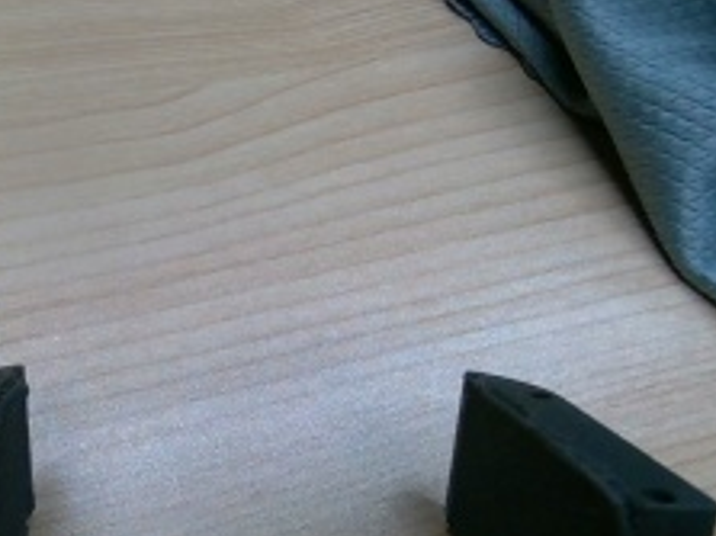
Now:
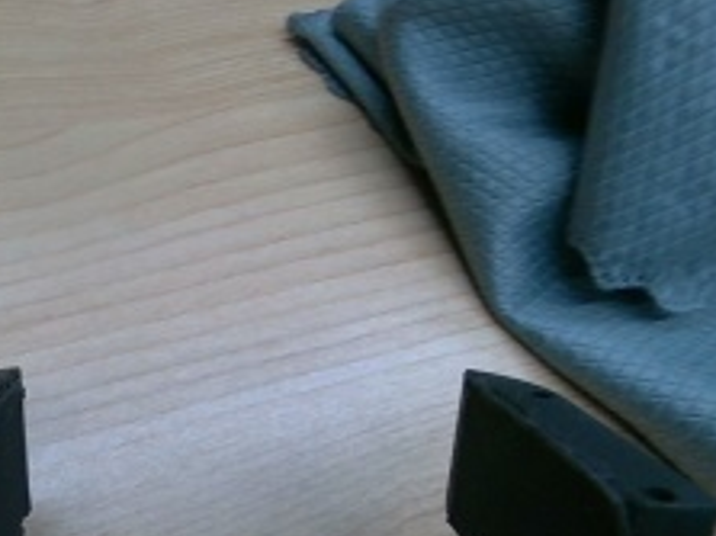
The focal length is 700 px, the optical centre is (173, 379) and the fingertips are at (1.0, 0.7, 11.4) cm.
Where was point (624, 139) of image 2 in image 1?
out of view
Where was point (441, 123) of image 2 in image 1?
[620, 60]
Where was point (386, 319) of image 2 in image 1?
[552, 277]
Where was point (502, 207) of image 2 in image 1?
[694, 150]
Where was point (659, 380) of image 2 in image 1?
out of view
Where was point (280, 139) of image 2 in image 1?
[430, 90]
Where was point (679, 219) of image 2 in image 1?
out of view
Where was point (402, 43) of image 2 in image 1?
out of view
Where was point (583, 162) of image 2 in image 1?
out of view
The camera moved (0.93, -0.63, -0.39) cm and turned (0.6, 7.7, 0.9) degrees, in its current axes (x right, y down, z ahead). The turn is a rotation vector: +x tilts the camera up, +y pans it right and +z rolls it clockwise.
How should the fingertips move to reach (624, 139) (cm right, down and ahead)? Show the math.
Match in image 1: out of view, so can't triangulate
Estimated depth ≈ 12.8 cm
Right of the camera = (x - centre x) × depth / focal length = (624 - 173) × 12.8 / 700 = 8.2 cm
Down from the camera = (y - centre y) × depth / focal length = (139 - 379) × 12.8 / 700 = -4.4 cm
From the fingertips = (right, down, depth) - fingertips = (8.2, -4.4, 12.8) - (1.0, 0.7, 11.4) = (7.2, -5.1, 1.4) cm
Would the fingertips close on that exact spot? no
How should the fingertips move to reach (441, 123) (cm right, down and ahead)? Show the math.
Match in image 1: (620, 60)
Lens distortion: small
Without the rotation = (620, 60) rotated by (-0.6, -7.7, -0.9) degrees = (491, 85)
Parallax in x = 491 - 441 = 50 px
Pixels from centre = 491 - 173 = 318 px
Depth = (focal length × move right - pixels from centre × move ahead) / parallax = (700 × 0.93 - 318 × (-0.39)) / 50 = (651 - (-124.02)) / 50 = 775.02 / 50 = 15.5 cm
Right of the camera = (x - centre x) × depth / focal length = (441 - 173) × 15.5 / 700 = 5.9 cm
Down from the camera = (y - centre y) × depth / focal length = (123 - 379) × 15.5 / 700 = -5.7 cm
From the fingertips = (right, down, depth) - fingertips = (5.9, -5.7, 15.5) - (1.0, 0.7, 11.4) = (4.9, -6.4, 4.1) cm
Would the fingertips close on that exact spot? no
